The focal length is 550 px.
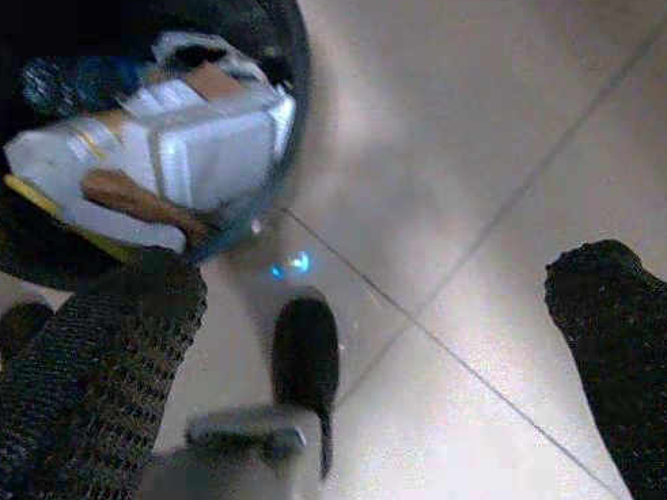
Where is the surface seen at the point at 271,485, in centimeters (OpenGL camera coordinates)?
(-2.5, -9.5, -22.4)

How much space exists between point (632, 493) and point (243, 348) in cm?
50.8

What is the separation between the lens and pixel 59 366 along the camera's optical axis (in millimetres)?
66

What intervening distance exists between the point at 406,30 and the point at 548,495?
0.49m

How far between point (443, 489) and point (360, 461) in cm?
8.9

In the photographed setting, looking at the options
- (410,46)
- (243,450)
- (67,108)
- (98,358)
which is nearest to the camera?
(98,358)

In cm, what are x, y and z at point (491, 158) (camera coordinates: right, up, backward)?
(15.9, 9.3, -54.5)

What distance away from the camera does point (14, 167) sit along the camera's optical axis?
0.40m

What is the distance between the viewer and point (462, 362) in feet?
1.83

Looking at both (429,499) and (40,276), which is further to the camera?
(429,499)

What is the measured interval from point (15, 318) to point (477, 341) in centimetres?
46.9

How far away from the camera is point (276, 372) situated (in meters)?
0.56

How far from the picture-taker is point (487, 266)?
1.812 feet

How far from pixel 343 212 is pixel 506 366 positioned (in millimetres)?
227

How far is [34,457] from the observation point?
5.8cm

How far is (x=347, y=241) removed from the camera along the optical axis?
556 mm

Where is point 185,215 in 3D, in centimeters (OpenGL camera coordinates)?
(-11.0, 2.6, -40.3)

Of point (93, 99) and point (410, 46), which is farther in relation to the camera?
point (410, 46)

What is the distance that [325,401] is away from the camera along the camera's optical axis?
0.54 metres

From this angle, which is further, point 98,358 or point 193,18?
point 193,18

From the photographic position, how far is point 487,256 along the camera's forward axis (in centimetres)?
55.2

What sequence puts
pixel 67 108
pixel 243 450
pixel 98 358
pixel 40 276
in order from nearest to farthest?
pixel 98 358
pixel 243 450
pixel 40 276
pixel 67 108

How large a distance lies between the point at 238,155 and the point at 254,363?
0.24 meters
